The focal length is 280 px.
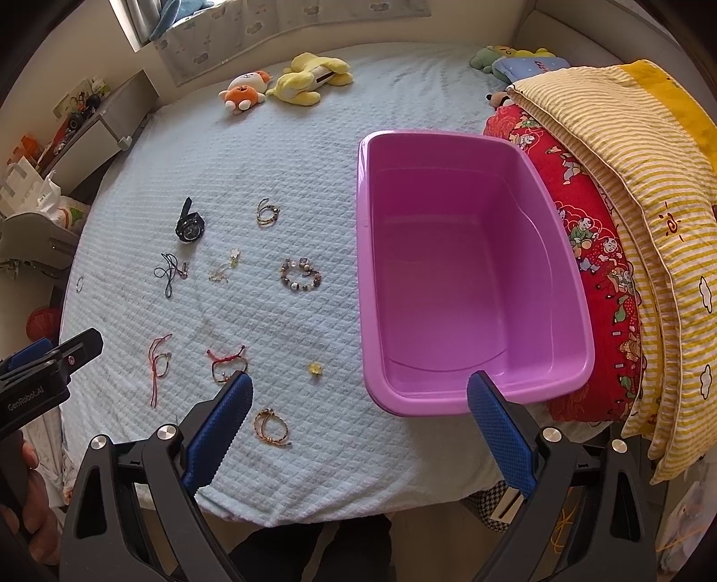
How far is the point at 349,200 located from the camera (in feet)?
1.660

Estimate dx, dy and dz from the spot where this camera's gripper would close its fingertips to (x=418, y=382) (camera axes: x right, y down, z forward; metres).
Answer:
(0.087, 0.079, 0.269)

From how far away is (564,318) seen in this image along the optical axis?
0.863 ft

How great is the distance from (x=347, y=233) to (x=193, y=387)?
396mm

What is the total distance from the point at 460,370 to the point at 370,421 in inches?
6.25

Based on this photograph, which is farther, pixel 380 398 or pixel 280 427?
pixel 280 427

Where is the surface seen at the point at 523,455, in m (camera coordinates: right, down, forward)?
(0.050, 0.046, 0.065)

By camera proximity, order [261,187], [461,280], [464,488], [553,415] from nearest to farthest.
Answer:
[553,415], [464,488], [461,280], [261,187]

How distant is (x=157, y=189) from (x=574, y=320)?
3.142 ft

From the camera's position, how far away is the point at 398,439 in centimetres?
37.2

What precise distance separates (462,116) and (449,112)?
0.037 m

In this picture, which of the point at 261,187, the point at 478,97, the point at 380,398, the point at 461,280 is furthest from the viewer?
the point at 478,97

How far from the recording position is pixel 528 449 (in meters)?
0.065

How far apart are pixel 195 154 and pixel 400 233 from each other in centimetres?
65.0

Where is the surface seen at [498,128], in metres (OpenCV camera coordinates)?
(0.274, -0.353, 0.414)

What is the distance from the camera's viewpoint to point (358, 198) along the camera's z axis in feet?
0.953

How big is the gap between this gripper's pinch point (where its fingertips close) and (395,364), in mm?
288

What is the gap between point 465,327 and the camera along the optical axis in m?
0.419

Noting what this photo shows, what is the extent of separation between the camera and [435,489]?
34.0 centimetres

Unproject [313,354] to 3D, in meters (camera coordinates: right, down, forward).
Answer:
(-0.073, 0.076, 0.421)

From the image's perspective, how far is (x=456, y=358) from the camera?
40.6 centimetres

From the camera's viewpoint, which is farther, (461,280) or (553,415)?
(461,280)

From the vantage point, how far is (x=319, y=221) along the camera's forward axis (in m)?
0.499

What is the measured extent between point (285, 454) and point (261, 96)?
0.955 m

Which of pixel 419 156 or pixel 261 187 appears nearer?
pixel 419 156

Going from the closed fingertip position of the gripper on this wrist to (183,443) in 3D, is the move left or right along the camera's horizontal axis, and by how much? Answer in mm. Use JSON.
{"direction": "left", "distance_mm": 58}

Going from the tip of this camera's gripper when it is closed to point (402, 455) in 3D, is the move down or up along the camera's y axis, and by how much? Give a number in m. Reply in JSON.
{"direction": "down", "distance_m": 0.187}
